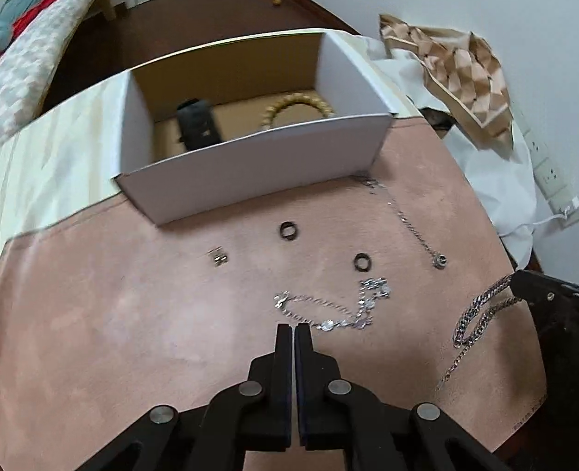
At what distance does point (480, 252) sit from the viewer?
0.696 ft

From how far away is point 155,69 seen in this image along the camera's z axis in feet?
0.63

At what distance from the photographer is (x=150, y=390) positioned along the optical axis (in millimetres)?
157

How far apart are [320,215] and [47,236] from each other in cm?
24.9

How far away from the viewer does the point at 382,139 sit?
0.633ft

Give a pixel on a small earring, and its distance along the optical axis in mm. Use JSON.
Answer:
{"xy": [217, 257], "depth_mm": 197}

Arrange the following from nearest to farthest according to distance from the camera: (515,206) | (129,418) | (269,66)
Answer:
(129,418) < (269,66) < (515,206)

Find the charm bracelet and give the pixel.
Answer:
[335,308]

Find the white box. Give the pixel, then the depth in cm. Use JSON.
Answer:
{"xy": [251, 173], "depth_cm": 18.5}

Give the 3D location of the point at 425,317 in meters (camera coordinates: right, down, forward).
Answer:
(0.101, 0.059, 0.188)

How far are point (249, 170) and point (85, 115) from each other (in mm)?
247

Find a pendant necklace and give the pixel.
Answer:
(416, 232)

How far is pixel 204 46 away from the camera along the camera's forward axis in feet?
0.63

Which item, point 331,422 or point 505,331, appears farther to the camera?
point 505,331

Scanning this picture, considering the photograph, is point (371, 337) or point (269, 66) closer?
point (371, 337)

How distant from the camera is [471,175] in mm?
599

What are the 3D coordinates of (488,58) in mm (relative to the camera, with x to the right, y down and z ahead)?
(540, -500, 520)

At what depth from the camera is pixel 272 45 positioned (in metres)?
0.21

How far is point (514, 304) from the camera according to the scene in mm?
194

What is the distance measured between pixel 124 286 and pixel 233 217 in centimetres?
9.9

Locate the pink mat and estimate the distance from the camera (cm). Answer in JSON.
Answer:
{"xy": [112, 313], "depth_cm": 17.6}

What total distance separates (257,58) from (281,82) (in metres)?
0.04
